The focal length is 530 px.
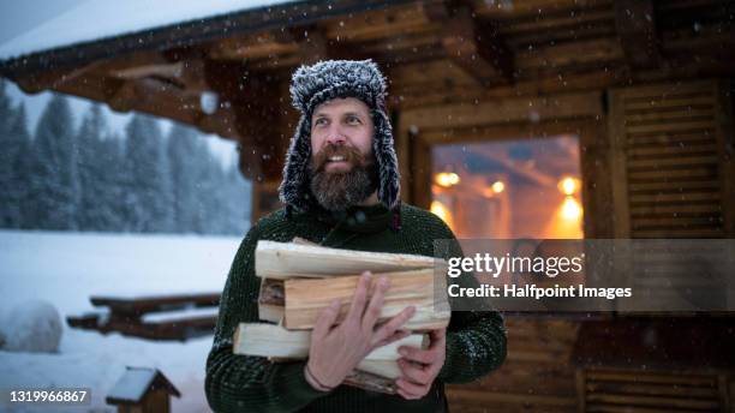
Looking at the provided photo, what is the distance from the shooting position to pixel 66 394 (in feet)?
17.8

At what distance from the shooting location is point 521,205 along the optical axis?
13398 millimetres

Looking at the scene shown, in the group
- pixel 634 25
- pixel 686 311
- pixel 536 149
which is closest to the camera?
pixel 634 25

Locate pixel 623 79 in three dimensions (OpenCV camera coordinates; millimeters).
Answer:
(2503, -1237, 5133)

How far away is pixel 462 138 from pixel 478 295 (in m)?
4.31

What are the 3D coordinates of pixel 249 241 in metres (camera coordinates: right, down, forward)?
(-0.37, 0.11, 1.64)

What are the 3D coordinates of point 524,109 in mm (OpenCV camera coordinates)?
(1644, -1014, 5516)

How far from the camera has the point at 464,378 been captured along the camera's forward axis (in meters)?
1.60

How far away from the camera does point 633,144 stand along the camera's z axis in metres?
5.09

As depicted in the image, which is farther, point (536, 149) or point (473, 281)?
point (536, 149)

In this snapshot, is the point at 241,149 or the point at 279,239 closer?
the point at 279,239

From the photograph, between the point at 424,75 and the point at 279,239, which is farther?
the point at 424,75

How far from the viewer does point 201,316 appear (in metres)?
9.40

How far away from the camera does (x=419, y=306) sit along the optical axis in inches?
40.7

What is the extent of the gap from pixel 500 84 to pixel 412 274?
4.75 meters

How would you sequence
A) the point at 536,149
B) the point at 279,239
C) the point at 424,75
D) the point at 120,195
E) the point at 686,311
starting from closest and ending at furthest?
the point at 279,239, the point at 686,311, the point at 424,75, the point at 536,149, the point at 120,195

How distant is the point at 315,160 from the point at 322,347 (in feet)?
2.69

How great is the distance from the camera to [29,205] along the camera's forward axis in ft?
116

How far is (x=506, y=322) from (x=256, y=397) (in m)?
4.46

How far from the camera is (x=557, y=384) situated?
17.2ft

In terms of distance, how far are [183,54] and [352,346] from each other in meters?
4.75

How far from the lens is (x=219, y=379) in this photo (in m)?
1.32

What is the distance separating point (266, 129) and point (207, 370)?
5062 millimetres
